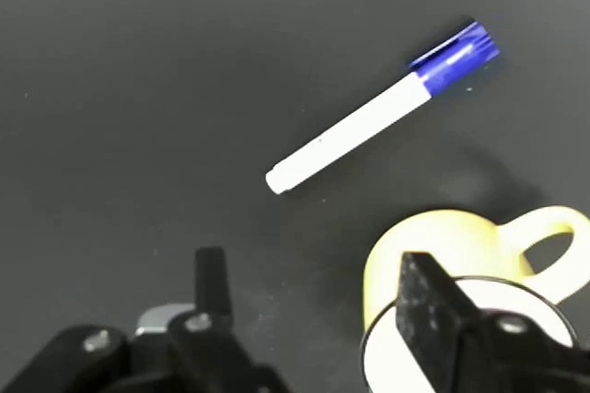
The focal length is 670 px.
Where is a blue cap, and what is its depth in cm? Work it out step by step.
Position in the image: (466, 50)
Edge pixels: (421, 80), (488, 36)
Size in the image = √((488 - 421)² + (80 - 36)²) = 80 px
True size ≈ 3.8 cm
Distance from the camera = focal length × true size / size in the image = 670 × 3.8 / 80 = 31.8 cm
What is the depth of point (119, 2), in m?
0.360
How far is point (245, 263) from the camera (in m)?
0.416
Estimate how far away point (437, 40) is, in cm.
33.9
